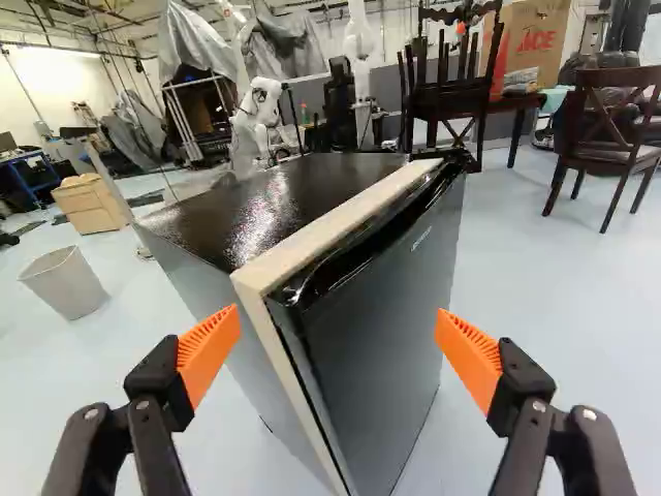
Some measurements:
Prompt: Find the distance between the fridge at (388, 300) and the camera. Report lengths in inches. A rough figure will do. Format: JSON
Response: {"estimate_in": 13}

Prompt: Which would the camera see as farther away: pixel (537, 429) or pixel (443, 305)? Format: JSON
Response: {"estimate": "pixel (443, 305)"}

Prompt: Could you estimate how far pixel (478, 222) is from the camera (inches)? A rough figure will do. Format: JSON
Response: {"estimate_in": 73}

